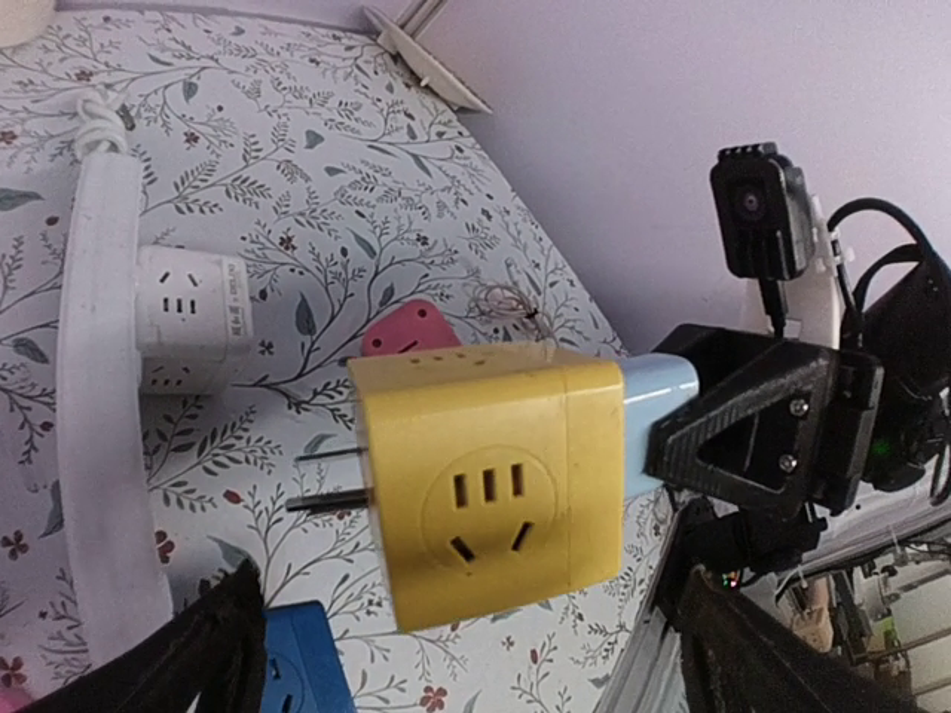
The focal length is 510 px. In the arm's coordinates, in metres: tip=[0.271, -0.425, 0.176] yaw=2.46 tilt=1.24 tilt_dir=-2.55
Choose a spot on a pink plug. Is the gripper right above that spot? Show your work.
Pink plug: at (418, 327)
Where the gripper would land: (438, 612)
Gap right in the image: about 0.063 m (measured parallel to the ground, though from here the point appears left of the landing spot)
Gap up in the image: about 0.200 m
Image right, in the arm's axes = (cos(yaw), sin(yaw)) = (cos(2.46), sin(2.46)) = (-0.777, 0.630)
Image up, in the arm's axes = (-sin(yaw), cos(yaw)) = (-0.630, -0.777)
Move = gap right * image right + gap up * image up = 0.063 * (-0.777, 0.630) + 0.200 * (-0.630, -0.777) = (-0.175, -0.116) m
New position = tip + move = (0.271, -0.425) + (-0.175, -0.116) = (0.096, -0.541) m
Distance to move = sqrt((-0.175)^2 + (-0.116)^2) = 0.210 m
Lined up (within 0.02 m)? 0.210 >= 0.02, so no
